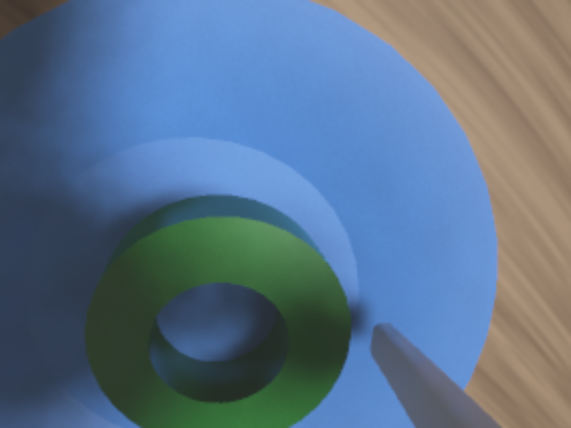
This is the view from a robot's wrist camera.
**checking depth order, point x=555, y=404 or point x=198, y=148 nearer the camera?**
Point x=198, y=148

**How far into the scene is the plate at x=146, y=142, counting from the camera (millimeters)?**
113 mm

**What distance separates point x=370, y=1 from the camera (millimeters)?**
117 mm

**depth of point x=202, y=89
Report lengths in millimeters.**
107 mm

**How far is point x=202, y=89 to point x=198, y=148 (millimeters)?**
15 mm

